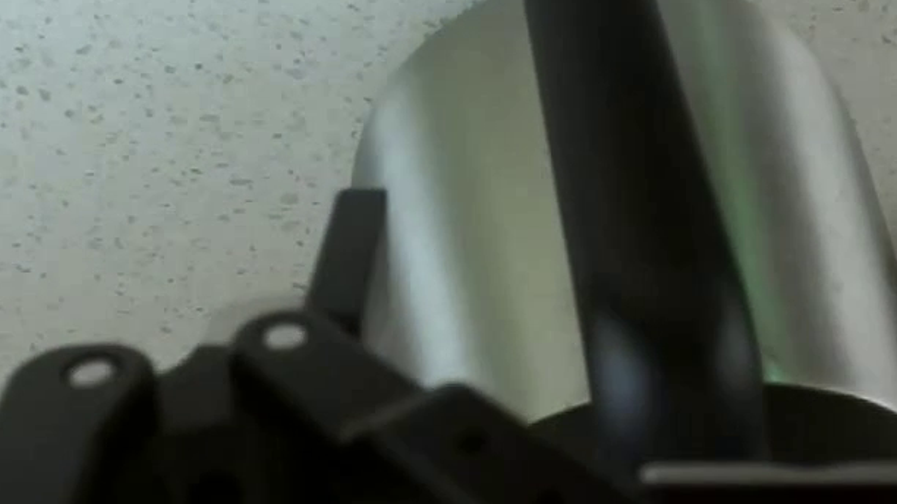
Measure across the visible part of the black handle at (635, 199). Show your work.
Real span: about 2.7 cm
Endpoints: (560, 213), (711, 187)
Apparent span = sqrt((711 - 560)^2 + (213 - 187)^2) = 153 px
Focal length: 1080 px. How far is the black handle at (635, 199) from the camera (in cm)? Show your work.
Depth = focal length * real span / apparent span = 1080 * 2.7 / 153 = 19.1 cm
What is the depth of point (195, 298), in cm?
38.4
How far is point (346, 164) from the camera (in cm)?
34.8
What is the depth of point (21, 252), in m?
0.366
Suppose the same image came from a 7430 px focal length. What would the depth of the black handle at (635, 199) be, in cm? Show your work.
Depth = focal length * real span / apparent span = 7430 * 2.7 / 153 = 131.1 cm
